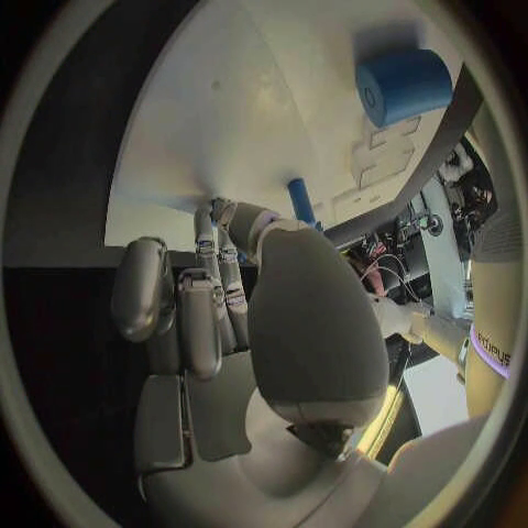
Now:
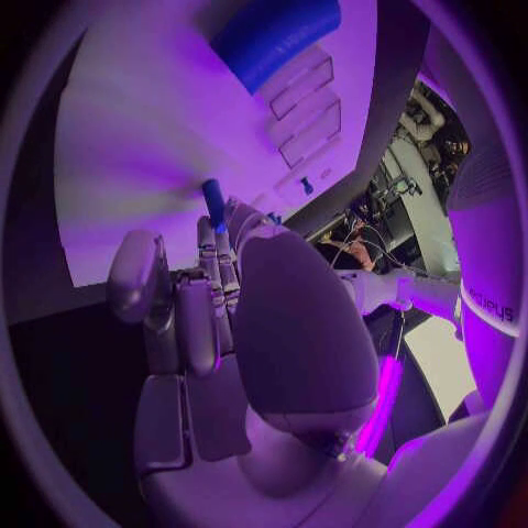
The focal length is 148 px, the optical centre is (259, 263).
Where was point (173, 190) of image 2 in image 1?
[259, 175]
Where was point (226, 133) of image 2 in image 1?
[326, 142]
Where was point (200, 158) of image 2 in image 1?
[297, 155]
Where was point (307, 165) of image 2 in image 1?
[367, 189]
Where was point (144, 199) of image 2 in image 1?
[229, 173]
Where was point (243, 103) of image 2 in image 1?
[349, 124]
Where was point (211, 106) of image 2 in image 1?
[329, 114]
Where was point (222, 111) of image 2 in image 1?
[333, 123]
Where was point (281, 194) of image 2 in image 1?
[335, 207]
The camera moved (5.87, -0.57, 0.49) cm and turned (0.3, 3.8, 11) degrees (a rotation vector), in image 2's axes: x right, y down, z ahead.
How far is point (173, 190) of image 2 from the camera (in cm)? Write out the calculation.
Same point in image 1: (259, 175)
Lens distortion: too large to triangulate
Estimated depth ≈ 11.6 cm
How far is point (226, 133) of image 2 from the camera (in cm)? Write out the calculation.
Same point in image 1: (326, 142)
Lens distortion: too large to triangulate
Estimated depth ≈ 9.8 cm
